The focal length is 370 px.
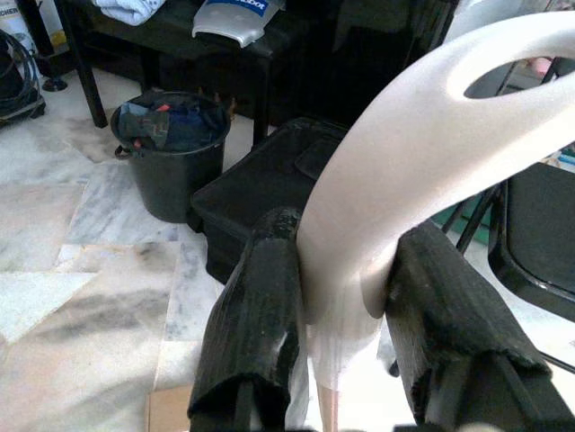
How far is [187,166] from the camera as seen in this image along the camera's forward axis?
2.829 feet

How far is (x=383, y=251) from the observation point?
66 millimetres

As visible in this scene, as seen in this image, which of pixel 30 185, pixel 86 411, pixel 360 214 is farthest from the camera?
pixel 30 185

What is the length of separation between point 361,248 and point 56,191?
1204 millimetres

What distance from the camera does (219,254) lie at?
0.83 metres

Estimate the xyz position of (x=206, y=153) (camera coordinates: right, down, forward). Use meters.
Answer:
(-0.205, -0.135, 0.864)

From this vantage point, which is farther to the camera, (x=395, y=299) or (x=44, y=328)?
(x=44, y=328)

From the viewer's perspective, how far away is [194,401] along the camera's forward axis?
0.210ft

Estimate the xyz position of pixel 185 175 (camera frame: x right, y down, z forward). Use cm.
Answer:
(-26.0, -8.4, 88.0)

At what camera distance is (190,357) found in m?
0.78

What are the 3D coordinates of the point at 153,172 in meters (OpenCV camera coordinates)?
(-0.336, -0.090, 0.868)

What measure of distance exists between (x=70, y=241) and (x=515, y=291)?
3.280 ft

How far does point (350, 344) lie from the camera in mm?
88

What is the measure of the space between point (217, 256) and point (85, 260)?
1.155ft

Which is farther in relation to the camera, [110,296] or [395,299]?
[110,296]

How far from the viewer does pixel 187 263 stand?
0.94 meters

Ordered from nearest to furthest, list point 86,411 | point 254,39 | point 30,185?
point 86,411 < point 254,39 < point 30,185

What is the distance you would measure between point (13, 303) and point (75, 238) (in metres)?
0.20

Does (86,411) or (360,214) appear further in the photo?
(86,411)

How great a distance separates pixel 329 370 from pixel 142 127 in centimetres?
89.0

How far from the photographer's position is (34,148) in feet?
3.78

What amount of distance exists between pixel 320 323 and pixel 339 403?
4.9cm

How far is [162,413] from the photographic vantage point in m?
0.66
